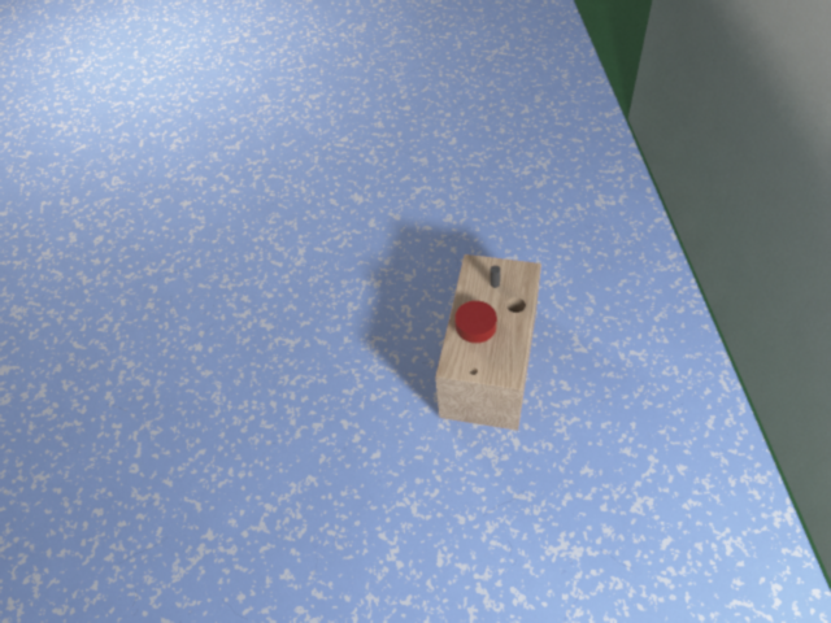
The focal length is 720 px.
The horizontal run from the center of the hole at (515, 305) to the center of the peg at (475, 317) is 35 millimetres.
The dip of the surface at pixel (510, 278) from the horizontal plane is 0 deg.
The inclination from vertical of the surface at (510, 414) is 0 deg.
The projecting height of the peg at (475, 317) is 12 millimetres.
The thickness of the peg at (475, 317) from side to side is 30 millimetres.
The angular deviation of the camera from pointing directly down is 36 deg.
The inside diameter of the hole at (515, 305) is 15 millimetres.
